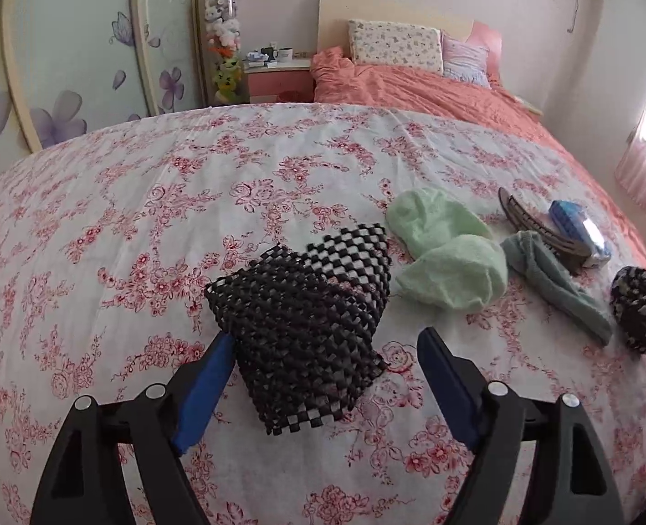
Input: Find the distance between the tabletop located at (x=101, y=245) and the camera. Tell me briefly.
Output: Maybe 16.3 cm.
Input: What's the spatial distance between the green sock located at (x=448, y=254) and the surface at (x=110, y=112)? Tell me briefly.
Output: Best guess: 134.1 cm.
Input: Which one is deeper in the image, the green sock located at (x=448, y=254) or the surface at (x=270, y=378)? Answer in a sentence.
Output: I think the green sock located at (x=448, y=254).
Input: Checking: how far is the surface at (x=341, y=128) from my camera right now? Tell me briefly.
Output: 27.8 cm from the camera.
Input: Are the camera and the surface at (x=110, y=112) less than 50 cm apart? Return a boolean.
Output: False
Input: Are the camera and the surface at (x=167, y=155) separated by more than 12 cm? Return a boolean.
Output: True
